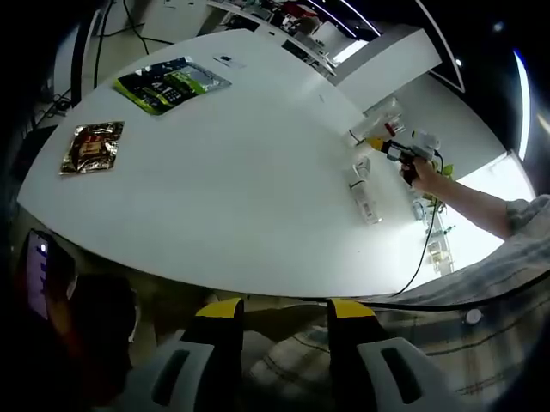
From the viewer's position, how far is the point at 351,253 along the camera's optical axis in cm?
25.0

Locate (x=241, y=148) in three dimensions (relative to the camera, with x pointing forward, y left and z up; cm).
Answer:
(19.2, 4.7, 7.9)

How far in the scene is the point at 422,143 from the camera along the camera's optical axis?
1.023 feet

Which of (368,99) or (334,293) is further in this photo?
(368,99)

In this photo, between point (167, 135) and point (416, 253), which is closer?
point (167, 135)

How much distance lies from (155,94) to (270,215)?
0.202 m

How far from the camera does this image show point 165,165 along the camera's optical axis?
5.03 inches

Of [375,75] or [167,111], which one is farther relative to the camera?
[375,75]

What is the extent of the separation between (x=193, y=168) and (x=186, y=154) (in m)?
0.017

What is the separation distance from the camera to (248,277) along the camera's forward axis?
14.2 cm

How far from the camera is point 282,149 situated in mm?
239

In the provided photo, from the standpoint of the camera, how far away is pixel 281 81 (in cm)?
36.3

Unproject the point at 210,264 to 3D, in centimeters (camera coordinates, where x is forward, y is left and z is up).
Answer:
(12.6, 5.5, -3.6)

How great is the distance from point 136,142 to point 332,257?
24.9 centimetres

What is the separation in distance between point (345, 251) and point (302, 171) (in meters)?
0.127

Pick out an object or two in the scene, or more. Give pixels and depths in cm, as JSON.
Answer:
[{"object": "table", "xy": [241, 189], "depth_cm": 17.1}]

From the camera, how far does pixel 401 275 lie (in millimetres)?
369

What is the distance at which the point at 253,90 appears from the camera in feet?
0.860
